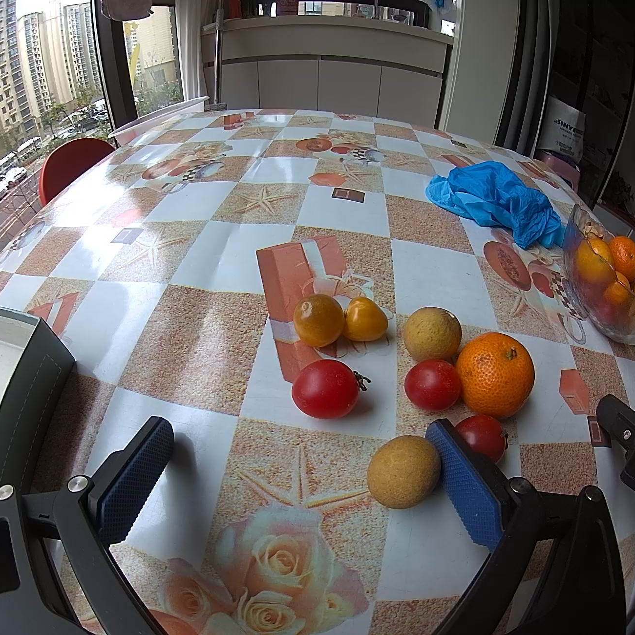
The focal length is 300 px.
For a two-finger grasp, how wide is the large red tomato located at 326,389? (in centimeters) around 2.3 centimeters
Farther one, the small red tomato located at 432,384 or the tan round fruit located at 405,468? the small red tomato
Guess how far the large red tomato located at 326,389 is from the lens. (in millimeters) around 106 millimeters
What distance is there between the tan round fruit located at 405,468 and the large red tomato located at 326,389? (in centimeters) around 4.0 centimeters
